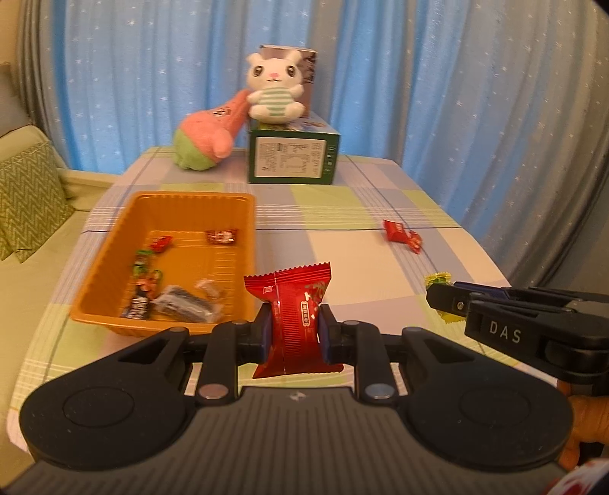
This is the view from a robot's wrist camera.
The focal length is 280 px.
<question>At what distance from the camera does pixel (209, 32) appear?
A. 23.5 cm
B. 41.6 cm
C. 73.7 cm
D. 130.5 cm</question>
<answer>C. 73.7 cm</answer>
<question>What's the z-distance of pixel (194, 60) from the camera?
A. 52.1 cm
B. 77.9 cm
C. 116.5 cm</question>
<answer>B. 77.9 cm</answer>
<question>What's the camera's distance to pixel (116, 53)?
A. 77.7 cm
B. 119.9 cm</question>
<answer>A. 77.7 cm</answer>
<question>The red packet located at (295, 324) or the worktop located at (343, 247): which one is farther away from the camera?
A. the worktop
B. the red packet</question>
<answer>A. the worktop</answer>
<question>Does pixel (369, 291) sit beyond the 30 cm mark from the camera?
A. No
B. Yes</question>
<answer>B. Yes</answer>
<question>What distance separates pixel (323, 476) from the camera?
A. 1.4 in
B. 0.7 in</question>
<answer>A. 1.4 in</answer>
